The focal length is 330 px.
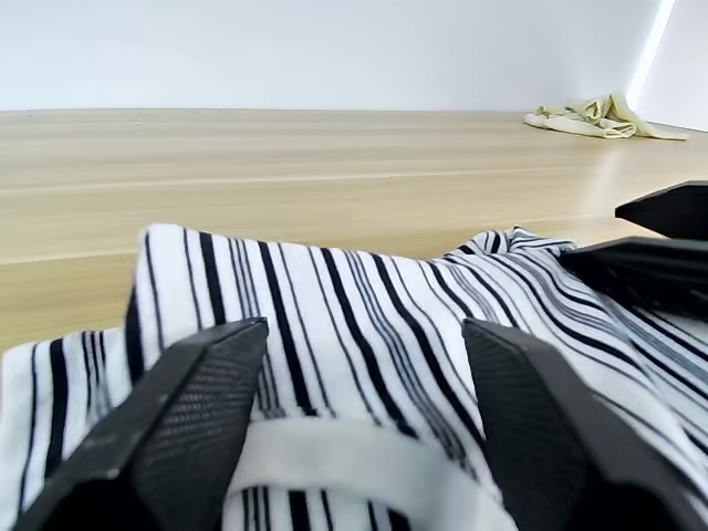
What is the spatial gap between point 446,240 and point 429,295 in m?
0.088

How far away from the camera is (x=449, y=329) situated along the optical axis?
0.404 feet

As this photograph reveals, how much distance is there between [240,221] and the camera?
0.704ft

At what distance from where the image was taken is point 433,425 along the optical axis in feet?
0.318

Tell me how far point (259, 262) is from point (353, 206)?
13.3 cm

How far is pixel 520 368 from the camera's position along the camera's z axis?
0.225 feet

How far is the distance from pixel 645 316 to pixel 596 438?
0.414 feet

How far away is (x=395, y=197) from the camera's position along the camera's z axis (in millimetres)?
267

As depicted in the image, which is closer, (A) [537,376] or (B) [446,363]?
(A) [537,376]

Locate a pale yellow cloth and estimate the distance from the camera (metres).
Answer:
(597, 114), 0.607 metres

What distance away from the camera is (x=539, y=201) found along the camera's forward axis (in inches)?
11.41

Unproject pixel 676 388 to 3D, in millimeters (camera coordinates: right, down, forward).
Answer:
(116, 37, 121)

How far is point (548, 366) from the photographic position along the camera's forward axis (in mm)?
65

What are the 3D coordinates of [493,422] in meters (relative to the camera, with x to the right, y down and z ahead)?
(0.031, 0.031, 0.077)

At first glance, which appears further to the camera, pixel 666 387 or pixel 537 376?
pixel 666 387

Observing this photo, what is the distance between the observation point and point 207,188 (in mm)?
252

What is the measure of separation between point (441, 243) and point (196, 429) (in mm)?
175

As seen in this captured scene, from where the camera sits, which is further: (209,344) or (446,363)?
(446,363)
